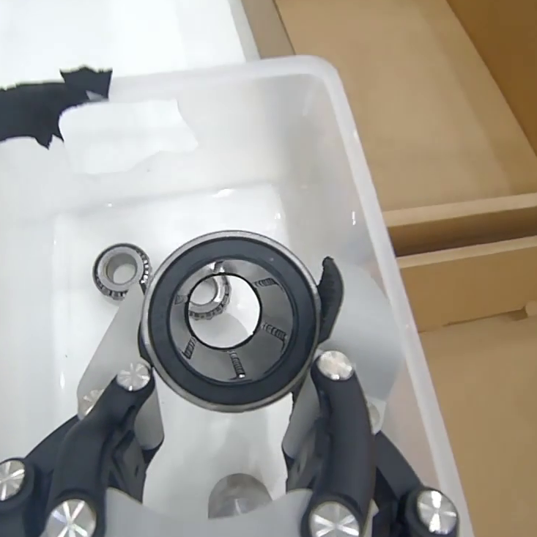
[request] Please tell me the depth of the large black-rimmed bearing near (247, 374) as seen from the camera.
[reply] Depth: 4.1 in.
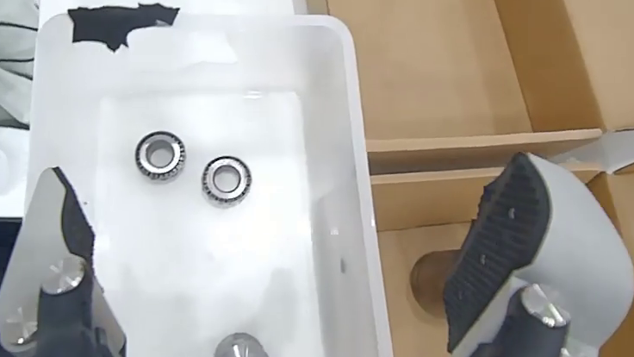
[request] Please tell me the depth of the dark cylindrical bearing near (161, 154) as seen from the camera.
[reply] Depth: 12.8 in.
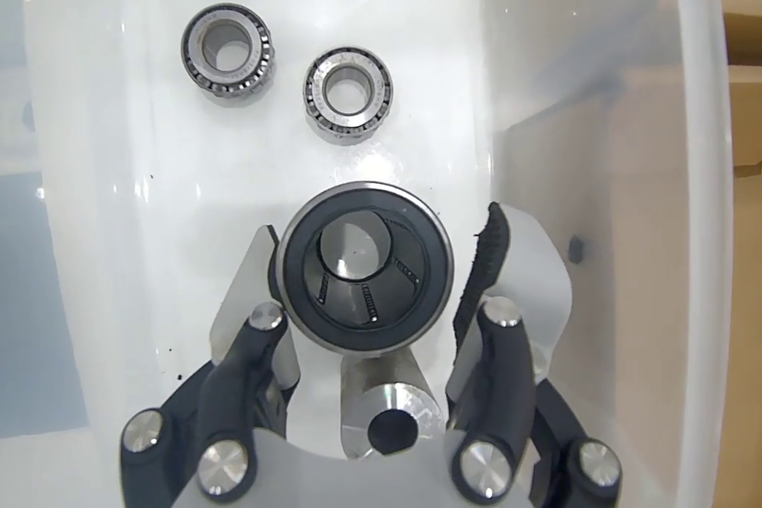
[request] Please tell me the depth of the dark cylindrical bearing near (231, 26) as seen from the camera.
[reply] Depth: 5.7 in.
